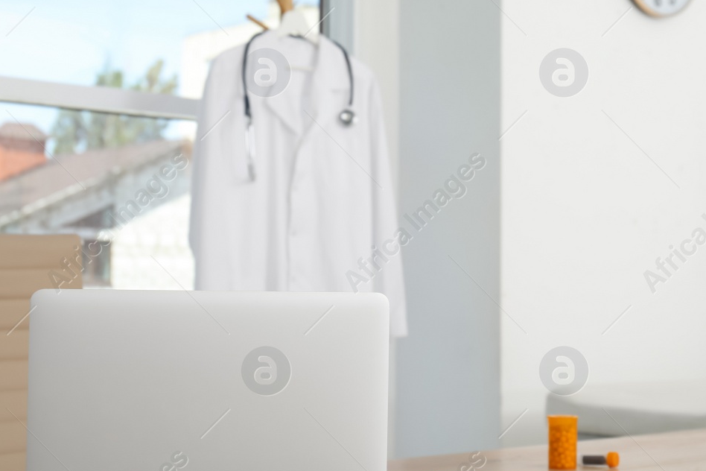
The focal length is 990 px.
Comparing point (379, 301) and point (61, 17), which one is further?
point (61, 17)

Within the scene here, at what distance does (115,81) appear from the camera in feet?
8.89

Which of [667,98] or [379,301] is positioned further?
[667,98]

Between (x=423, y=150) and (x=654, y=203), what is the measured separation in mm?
744

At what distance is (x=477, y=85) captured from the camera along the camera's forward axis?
9.22 feet

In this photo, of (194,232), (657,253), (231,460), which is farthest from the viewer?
(657,253)

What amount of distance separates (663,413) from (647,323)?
33.0 inches

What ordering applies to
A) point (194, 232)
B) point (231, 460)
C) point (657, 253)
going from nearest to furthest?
point (231, 460), point (194, 232), point (657, 253)

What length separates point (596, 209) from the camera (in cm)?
291

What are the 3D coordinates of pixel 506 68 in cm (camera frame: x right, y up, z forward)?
(43, 47, 274)

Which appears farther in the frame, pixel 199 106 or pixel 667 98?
pixel 667 98

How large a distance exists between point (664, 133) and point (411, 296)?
3.13 ft

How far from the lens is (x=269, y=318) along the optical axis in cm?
84

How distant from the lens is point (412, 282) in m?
2.98

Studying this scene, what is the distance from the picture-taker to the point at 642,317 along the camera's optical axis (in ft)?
9.87

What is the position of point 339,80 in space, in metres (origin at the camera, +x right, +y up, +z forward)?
(-0.04, 0.41, 2.65)

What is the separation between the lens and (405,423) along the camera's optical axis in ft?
9.82

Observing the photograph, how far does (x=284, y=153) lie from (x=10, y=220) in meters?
0.71

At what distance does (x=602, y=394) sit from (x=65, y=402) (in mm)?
1871

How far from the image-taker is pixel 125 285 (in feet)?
9.06

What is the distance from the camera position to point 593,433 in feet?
7.78

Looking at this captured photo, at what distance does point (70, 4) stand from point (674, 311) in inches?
78.6

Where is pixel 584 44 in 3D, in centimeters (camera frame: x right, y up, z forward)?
(69, 57, 290)
